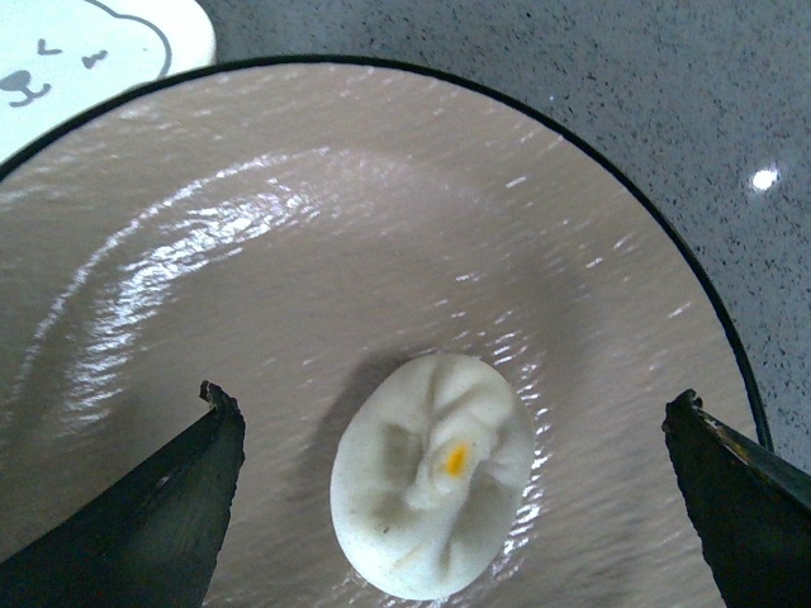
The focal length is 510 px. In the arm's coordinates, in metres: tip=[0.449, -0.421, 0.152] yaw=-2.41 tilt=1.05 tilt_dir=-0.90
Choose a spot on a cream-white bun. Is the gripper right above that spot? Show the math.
Cream-white bun: pixel (435, 455)
Where the gripper would land: (429, 446)
Error right in the picture ≈ 0.001 m
Error up in the picture ≈ -0.001 m
Picture right, in the arm's axes = (cos(yaw), sin(yaw)) = (cos(-2.41), sin(-2.41)) = (-0.744, -0.668)
Picture up, in the arm's axes = (-sin(yaw), cos(yaw)) = (0.668, -0.744)
Move = error right × picture right + error up × picture up = 0.001 × (-0.744, -0.668) + (-0.001) × (0.668, -0.744) = (-0.001, 0.000) m
Target = tip + move = (0.449, -0.421) + (-0.001, 0.000) = (0.448, -0.421) m
Distance to move = √((-0.001)² + 0.000²) = 0.001 m
Lined up (within 0.02 m)? 0.001 < 0.02, so yes
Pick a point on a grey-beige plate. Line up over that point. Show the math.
Grey-beige plate: pixel (274, 231)
Where the gripper would land: (429, 446)
Error right in the picture ≈ -0.047 m
Error up in the picture ≈ 0.065 m
Picture right, in the arm's axes = (cos(yaw), sin(yaw)) = (cos(-2.41), sin(-2.41)) = (-0.744, -0.668)
Picture up, in the arm's axes = (-sin(yaw), cos(yaw)) = (0.668, -0.744)
Move = error right × picture right + error up × picture up = -0.047 × (-0.744, -0.668) + 0.065 × (0.668, -0.744) = (0.078, -0.017) m
Target = tip + move = (0.449, -0.421) + (0.078, -0.017) = (0.527, -0.438) m
Distance to move = √(0.078² + (-0.017)²) = 0.080 m
Lined up before the move (within 0.02 m)? 0.080 ≥ 0.02, so no
